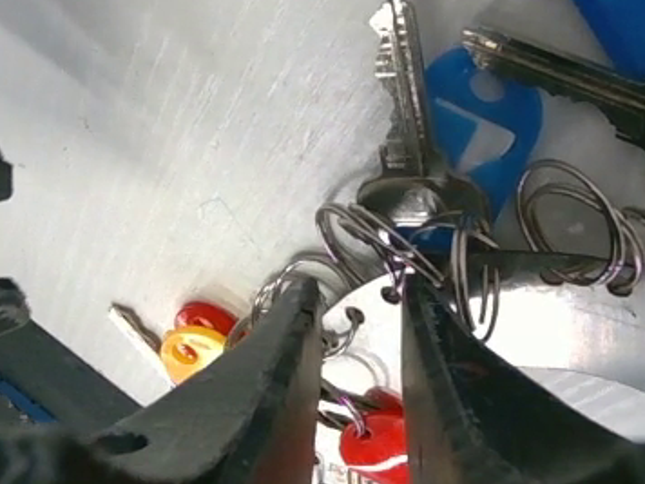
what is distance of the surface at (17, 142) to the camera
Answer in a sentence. The distance from the camera to the surface at (17, 142) comes out to 194 millimetres.
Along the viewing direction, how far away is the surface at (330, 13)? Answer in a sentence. Along the camera's viewing axis, the surface at (330, 13) is 130 millimetres out.
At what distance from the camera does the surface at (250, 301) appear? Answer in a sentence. The image puts the surface at (250, 301) at a depth of 190 millimetres.
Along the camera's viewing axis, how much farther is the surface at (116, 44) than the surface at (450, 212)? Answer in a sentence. The depth of the surface at (116, 44) minus the depth of the surface at (450, 212) comes out to 21 millimetres.
